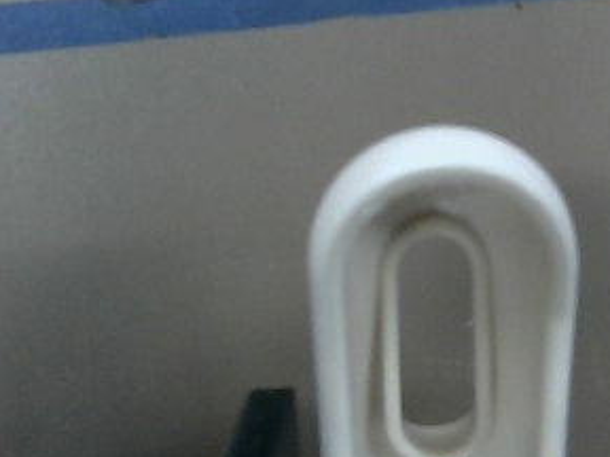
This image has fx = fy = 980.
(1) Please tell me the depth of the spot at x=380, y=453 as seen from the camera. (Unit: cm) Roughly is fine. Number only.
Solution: 16
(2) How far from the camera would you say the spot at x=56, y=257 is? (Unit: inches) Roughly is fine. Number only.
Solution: 8
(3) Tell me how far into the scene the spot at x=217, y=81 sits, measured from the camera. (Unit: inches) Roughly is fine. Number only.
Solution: 8
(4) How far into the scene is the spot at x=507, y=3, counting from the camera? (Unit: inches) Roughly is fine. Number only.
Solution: 8
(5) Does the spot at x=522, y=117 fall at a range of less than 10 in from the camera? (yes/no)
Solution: yes
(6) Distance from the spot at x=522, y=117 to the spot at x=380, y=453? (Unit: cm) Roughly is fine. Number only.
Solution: 8
